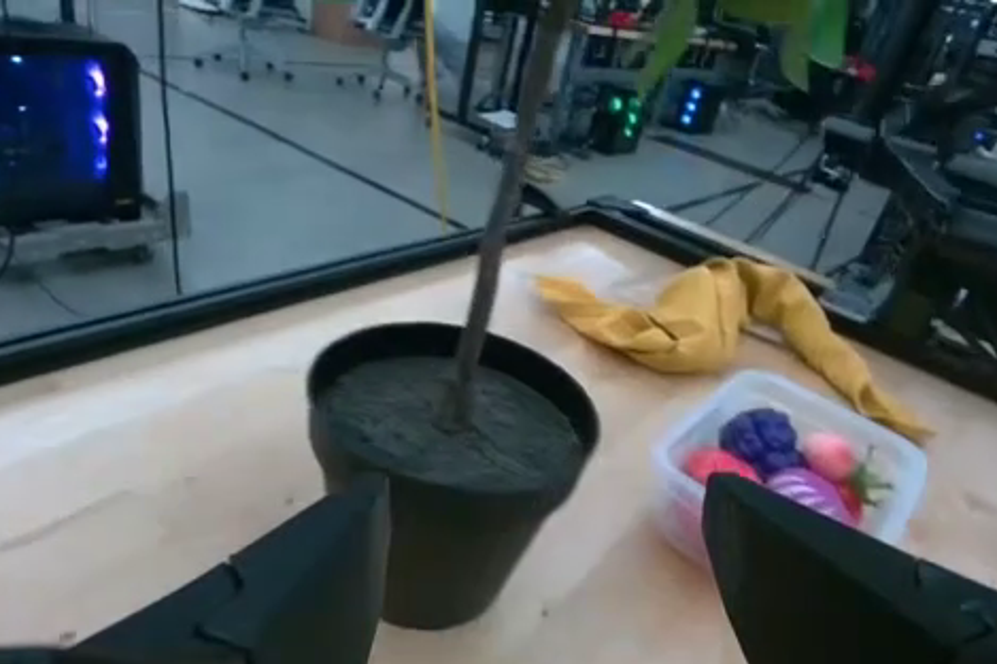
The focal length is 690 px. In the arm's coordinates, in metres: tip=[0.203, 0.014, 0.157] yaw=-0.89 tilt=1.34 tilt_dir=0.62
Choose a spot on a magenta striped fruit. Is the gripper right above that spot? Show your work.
Magenta striped fruit: at (817, 486)
Where the gripper would land: below the image
Offset right in the image ≈ 0.202 m
Offset up in the image ≈ 0.198 m
Image right, in the arm's axes = (cos(yaw), sin(yaw)) = (cos(-0.89), sin(-0.89)) = (0.629, -0.777)
Image up, in the arm's axes = (-sin(yaw), cos(yaw)) = (0.777, 0.629)
Move = offset right × image right + offset up × image up = 0.202 × (0.629, -0.777) + 0.198 × (0.777, 0.629) = (0.281, -0.032) m
New position = tip + move = (0.203, 0.014) + (0.281, -0.032) = (0.484, -0.018) m
Length of the move = √(0.281² + (-0.032)²) = 0.283 m
Lined up (within 0.02 m)? 0.283 ≥ 0.02, so no
